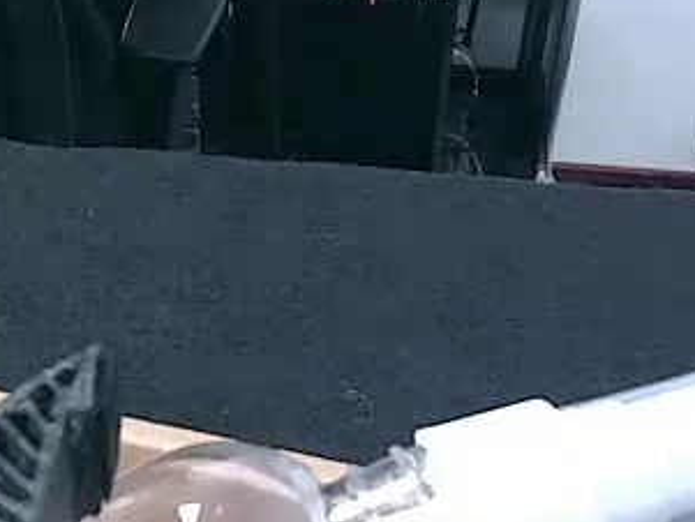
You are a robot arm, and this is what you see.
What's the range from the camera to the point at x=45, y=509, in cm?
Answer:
9.8 centimetres
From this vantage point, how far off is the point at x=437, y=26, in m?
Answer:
1.476 metres
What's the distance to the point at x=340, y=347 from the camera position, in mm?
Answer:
239 millimetres
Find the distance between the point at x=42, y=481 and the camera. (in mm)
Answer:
98 millimetres
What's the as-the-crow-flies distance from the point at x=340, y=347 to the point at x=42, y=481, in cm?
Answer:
14.4 centimetres
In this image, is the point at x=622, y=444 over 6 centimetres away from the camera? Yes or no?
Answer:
yes
